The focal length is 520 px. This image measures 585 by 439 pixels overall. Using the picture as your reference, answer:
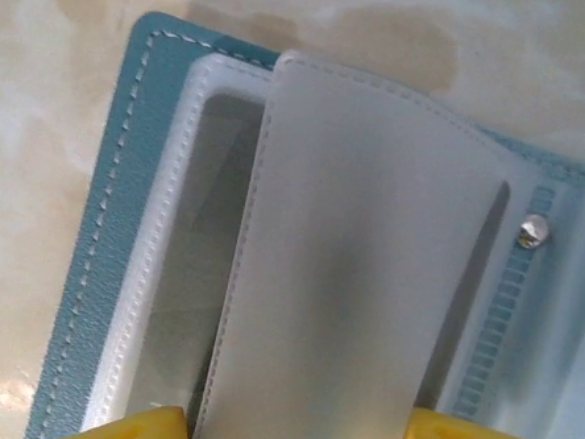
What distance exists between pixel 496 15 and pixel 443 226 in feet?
0.146

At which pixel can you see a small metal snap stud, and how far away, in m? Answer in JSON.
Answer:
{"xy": [535, 230], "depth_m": 0.093}

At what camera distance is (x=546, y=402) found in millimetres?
94

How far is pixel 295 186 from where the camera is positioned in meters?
0.084

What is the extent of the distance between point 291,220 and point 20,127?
57 millimetres

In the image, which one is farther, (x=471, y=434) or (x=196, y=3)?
(x=196, y=3)

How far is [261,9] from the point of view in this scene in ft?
0.322

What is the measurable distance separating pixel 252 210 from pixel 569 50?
69 millimetres

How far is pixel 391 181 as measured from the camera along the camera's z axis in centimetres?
8.2

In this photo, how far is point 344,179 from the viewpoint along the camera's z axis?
8.2cm

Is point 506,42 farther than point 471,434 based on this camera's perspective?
Yes

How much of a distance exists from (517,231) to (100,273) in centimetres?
7.6

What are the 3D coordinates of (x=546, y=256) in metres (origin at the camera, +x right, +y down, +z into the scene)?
(0.046, 0.007, 0.093)

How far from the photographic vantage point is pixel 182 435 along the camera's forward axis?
0.087m

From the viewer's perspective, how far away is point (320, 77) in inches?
3.30

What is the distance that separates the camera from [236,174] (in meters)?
0.090

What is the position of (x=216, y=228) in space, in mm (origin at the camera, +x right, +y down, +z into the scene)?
(-13, 2, 91)

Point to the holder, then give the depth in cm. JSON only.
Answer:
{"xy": [110, 245], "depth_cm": 9.6}
